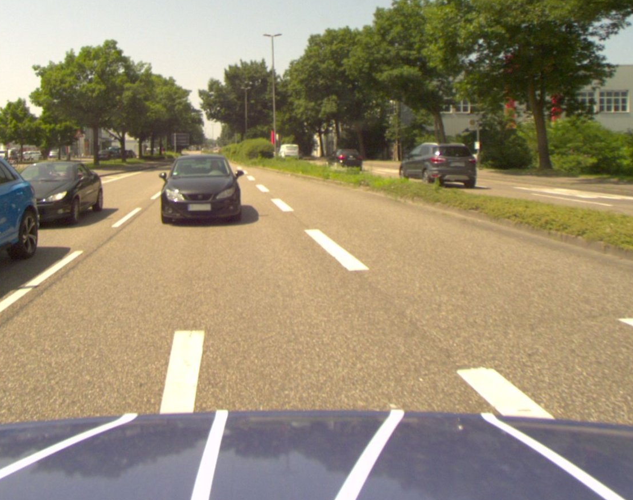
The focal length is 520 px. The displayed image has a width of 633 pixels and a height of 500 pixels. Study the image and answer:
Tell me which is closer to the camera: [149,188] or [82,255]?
[82,255]

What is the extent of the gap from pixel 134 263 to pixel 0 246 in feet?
6.22

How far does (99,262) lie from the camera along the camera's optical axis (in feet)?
24.9

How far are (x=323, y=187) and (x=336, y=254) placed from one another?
1242 centimetres

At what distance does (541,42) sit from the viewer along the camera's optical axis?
24.5 metres

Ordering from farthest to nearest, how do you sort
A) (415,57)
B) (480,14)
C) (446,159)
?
(415,57) → (480,14) → (446,159)

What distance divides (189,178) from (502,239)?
6841 mm

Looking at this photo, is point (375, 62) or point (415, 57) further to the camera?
point (375, 62)

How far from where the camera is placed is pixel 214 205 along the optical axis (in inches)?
394

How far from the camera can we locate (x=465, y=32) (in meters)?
25.0

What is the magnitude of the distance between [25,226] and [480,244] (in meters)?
7.02

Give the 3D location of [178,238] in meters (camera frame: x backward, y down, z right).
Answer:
(-9.47, -0.19, -2.63)

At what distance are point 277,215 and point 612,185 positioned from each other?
16547 mm

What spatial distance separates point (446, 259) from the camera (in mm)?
7991

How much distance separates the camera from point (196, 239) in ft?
31.1

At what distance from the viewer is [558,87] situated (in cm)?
2744

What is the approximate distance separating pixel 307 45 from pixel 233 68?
558 inches

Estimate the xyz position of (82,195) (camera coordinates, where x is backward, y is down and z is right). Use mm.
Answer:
(-10984, -1164, -5347)

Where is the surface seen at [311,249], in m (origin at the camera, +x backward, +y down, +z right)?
(-8.61, -0.02, -0.17)

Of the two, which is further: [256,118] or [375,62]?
[256,118]

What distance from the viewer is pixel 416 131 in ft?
206

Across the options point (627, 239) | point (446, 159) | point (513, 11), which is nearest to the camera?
point (627, 239)

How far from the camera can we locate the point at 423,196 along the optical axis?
45.9ft
